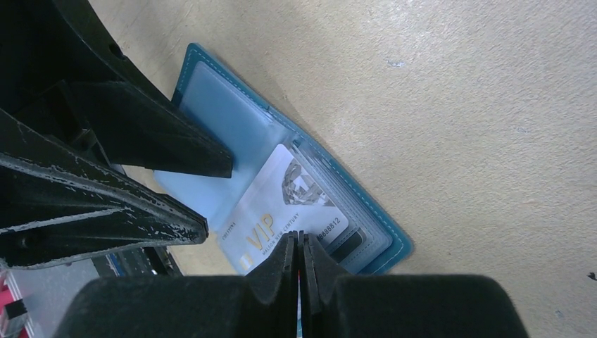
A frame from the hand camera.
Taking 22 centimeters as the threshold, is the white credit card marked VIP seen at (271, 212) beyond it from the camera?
no
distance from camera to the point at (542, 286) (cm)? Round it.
12 centimeters or so.
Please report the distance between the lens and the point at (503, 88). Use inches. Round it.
Roughly 4 inches.
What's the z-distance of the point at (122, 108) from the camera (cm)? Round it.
The point at (122, 108) sits about 15 centimeters away.
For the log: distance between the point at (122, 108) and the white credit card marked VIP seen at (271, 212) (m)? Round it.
Looks like 0.09 meters.
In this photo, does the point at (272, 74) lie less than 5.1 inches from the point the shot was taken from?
no
